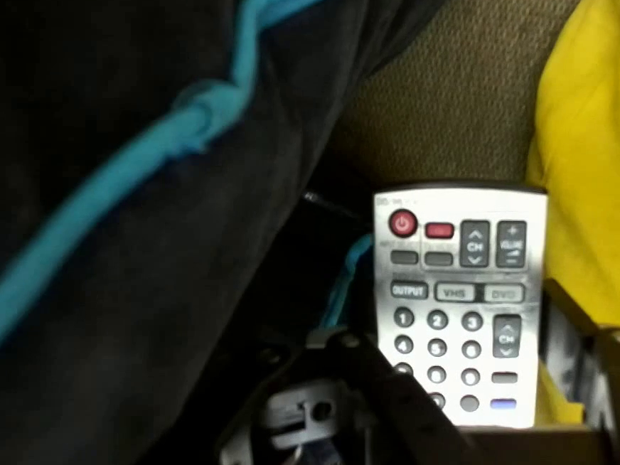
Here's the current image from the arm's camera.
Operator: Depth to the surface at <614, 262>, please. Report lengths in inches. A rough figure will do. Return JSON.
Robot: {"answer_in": 9}
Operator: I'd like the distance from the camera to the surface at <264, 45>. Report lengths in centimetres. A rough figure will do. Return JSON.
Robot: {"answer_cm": 10}
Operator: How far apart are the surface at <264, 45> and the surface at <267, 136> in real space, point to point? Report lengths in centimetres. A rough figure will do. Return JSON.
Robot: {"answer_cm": 2}
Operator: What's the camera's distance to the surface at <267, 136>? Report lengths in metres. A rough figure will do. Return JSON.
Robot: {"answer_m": 0.10}
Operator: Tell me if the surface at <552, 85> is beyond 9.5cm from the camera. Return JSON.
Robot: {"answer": true}
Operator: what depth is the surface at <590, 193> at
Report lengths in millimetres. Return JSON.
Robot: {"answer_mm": 226}
